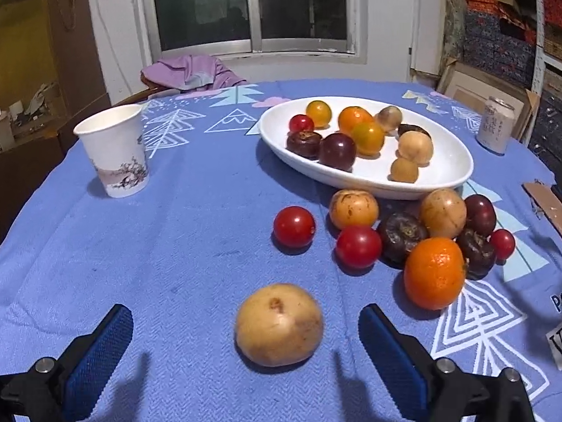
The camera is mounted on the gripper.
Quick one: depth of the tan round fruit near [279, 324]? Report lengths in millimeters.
121 mm
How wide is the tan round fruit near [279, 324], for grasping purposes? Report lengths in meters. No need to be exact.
0.04 m
